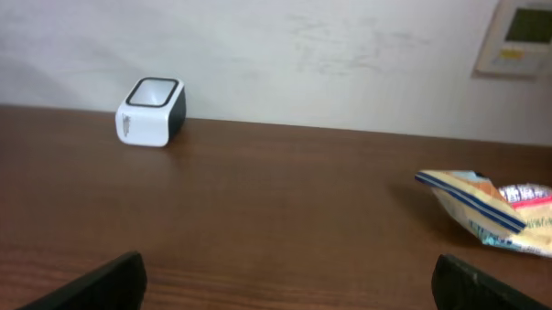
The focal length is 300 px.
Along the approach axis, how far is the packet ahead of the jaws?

16.7 cm.

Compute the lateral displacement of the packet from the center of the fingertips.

20.8 cm right to line up with the packet.

